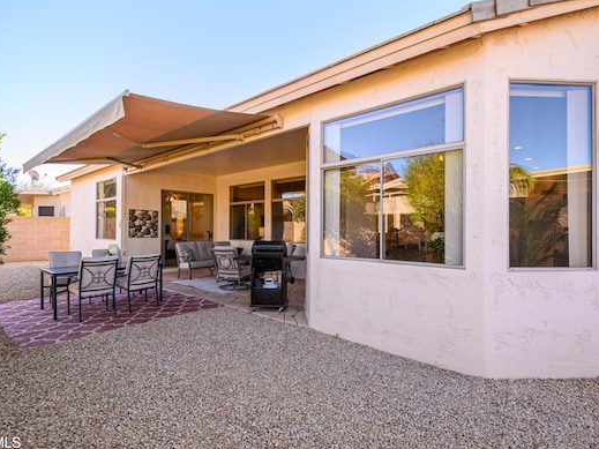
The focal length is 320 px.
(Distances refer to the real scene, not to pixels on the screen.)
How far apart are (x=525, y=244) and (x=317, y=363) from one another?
8.19ft

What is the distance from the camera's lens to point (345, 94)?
4.22 meters

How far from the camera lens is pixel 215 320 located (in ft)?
16.4

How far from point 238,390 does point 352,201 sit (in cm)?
264

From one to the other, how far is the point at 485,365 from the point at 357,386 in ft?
4.30

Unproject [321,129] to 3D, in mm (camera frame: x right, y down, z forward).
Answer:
(317, -1368, 4502)

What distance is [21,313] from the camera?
5.46 m

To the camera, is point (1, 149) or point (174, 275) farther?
point (174, 275)

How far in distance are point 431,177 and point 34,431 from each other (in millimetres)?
4113

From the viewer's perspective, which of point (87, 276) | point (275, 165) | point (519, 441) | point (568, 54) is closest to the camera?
point (519, 441)

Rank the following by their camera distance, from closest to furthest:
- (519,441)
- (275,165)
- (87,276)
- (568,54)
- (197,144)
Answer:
1. (519,441)
2. (568,54)
3. (87,276)
4. (197,144)
5. (275,165)

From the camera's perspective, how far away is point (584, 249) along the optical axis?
10.2 feet

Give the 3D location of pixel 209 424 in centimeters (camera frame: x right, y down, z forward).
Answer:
(-66, 147, 238)

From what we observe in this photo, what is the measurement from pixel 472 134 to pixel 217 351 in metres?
3.70

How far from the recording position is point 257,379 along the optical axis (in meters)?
3.10

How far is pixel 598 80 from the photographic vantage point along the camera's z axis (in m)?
3.04

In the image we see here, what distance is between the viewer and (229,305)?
5916mm

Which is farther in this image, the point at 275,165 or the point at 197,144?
the point at 275,165

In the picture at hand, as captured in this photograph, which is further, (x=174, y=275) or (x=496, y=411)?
(x=174, y=275)

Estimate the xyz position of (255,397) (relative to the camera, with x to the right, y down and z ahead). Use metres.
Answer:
(-0.38, 1.49, 2.76)

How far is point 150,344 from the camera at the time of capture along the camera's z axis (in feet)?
13.2

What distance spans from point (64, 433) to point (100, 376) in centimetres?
93

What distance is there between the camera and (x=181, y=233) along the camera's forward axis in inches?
434
